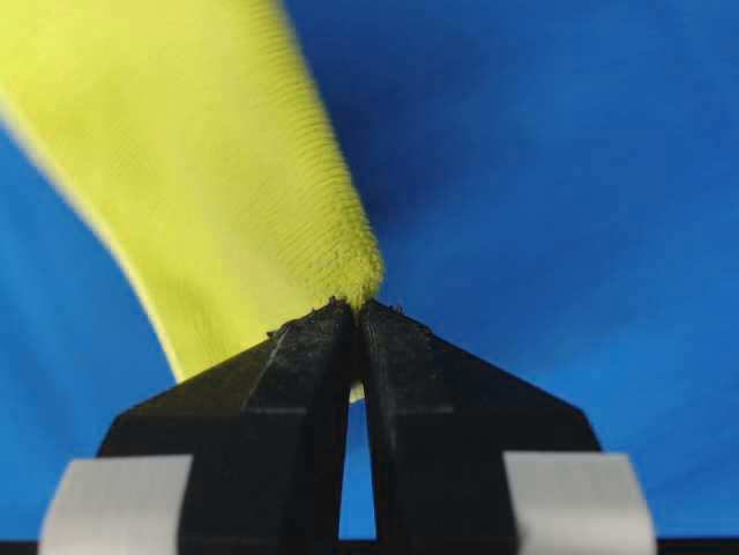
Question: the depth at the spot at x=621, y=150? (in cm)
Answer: Depth: 27.0 cm.

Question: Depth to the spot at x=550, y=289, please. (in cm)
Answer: Its depth is about 27.3 cm.

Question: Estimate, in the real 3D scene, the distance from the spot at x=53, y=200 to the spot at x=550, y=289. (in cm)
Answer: Looks like 18.1 cm.

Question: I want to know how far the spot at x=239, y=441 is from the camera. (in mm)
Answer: It's about 79 mm away.

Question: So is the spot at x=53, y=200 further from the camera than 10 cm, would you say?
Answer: yes

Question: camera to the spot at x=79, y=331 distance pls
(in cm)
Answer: It's about 27.0 cm away.

